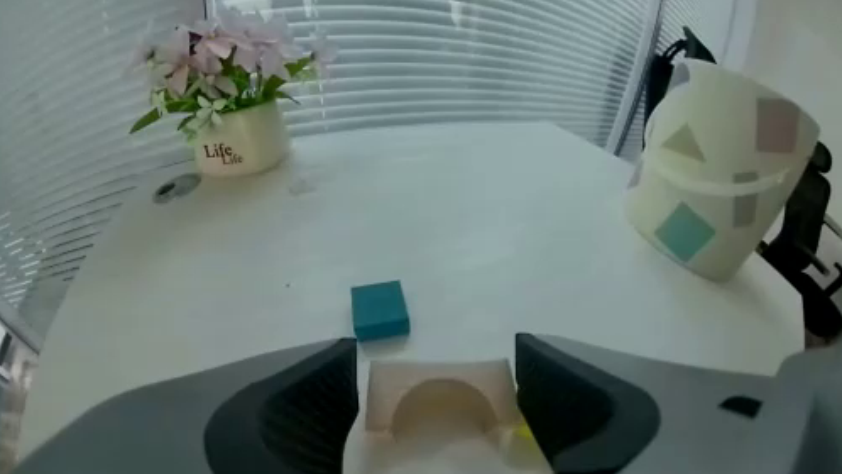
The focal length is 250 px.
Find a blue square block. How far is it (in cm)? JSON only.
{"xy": [381, 312], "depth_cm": 13.4}
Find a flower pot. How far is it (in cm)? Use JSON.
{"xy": [225, 141], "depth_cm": 22.9}
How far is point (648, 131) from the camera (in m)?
0.24
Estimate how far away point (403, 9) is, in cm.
32.6
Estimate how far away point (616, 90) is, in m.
0.67
